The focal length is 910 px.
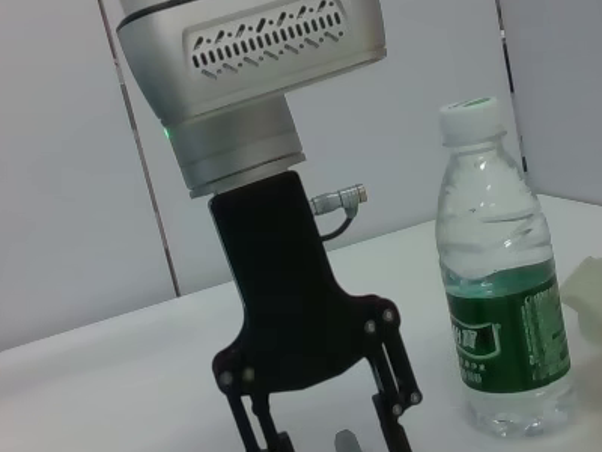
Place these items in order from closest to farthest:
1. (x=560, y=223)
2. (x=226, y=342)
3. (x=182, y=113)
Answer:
1. (x=182, y=113)
2. (x=226, y=342)
3. (x=560, y=223)

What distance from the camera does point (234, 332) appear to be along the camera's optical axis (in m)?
0.77

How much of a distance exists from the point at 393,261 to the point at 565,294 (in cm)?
35.7

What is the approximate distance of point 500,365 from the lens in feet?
1.55

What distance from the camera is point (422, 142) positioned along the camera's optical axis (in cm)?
97.3

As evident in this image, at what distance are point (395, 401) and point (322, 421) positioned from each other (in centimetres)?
14.5

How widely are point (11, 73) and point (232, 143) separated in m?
0.52

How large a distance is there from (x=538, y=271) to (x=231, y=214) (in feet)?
0.56

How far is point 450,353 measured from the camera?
0.62 metres

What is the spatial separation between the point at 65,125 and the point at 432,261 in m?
0.36

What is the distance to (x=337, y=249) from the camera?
0.96 metres

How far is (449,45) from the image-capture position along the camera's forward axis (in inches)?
37.77

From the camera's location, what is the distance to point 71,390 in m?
0.72

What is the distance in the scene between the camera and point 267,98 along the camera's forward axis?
0.36 metres

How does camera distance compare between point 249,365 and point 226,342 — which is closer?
point 249,365

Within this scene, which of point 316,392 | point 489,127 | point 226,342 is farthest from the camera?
point 226,342

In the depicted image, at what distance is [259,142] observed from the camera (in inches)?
15.23

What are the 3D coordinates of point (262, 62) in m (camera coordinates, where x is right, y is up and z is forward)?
(-0.015, 0.063, 0.352)

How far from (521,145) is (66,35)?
0.49 meters

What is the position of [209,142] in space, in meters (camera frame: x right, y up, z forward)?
(-0.038, 0.035, 0.385)

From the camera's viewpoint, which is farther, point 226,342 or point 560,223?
point 560,223

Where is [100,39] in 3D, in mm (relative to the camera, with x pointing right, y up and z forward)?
(-185, 172, 857)

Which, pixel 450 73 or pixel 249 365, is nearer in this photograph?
pixel 249 365
